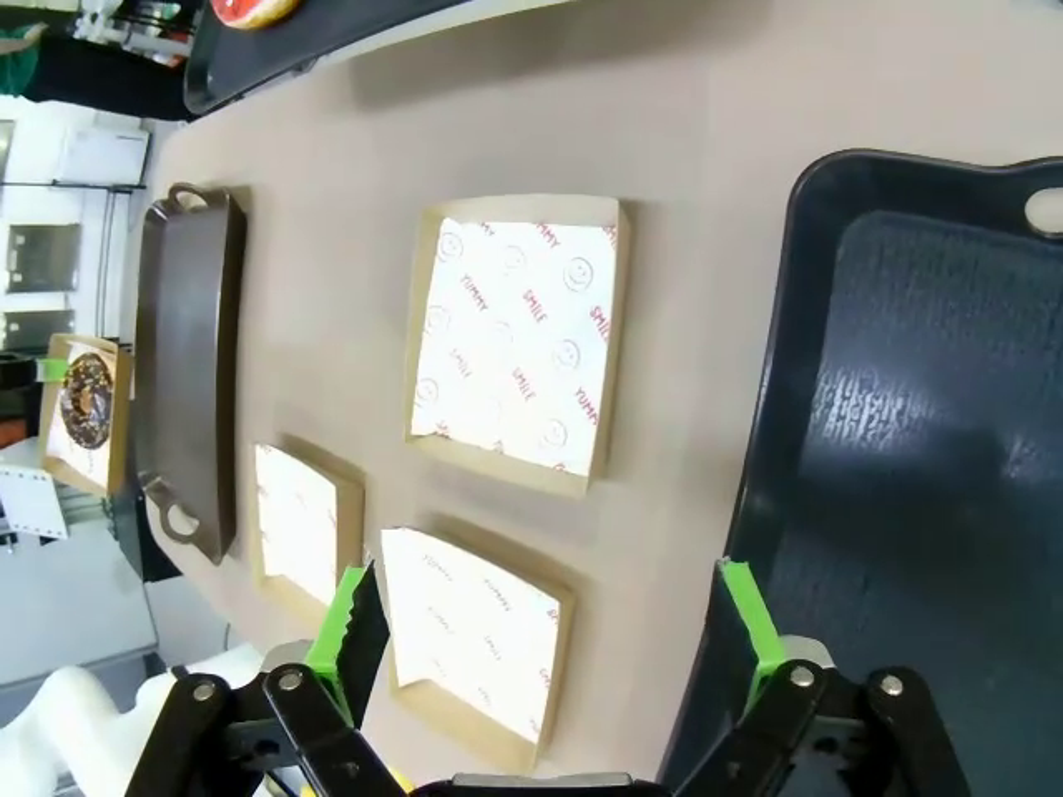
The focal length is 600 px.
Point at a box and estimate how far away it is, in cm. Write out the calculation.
Pixel: (519, 274)
Edges: (499, 477), (527, 196)
Size in the image = √((527 − 499)² + (477 − 196)²) = 282 px
Physical size ≈ 15.4 cm
Distance from the camera = focal length × physical size ÷ size in the image = 600 × 15.4 ÷ 282 = 32.8 cm
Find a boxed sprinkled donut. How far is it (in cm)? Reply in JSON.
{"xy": [87, 405], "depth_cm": 45.6}
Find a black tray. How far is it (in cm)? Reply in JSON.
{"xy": [899, 522], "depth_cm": 22.3}
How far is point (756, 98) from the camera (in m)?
0.245
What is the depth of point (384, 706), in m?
0.457
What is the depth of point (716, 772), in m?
0.070
